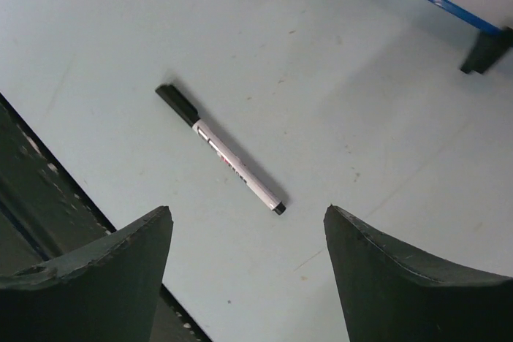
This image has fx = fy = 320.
From the camera's view, to reach the small black cap near (167, 90), which way must the blue strip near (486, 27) travel horizontally?
left
To get the blue strip onto the small black cap near (167, 90), is the required image direction down or up?
down
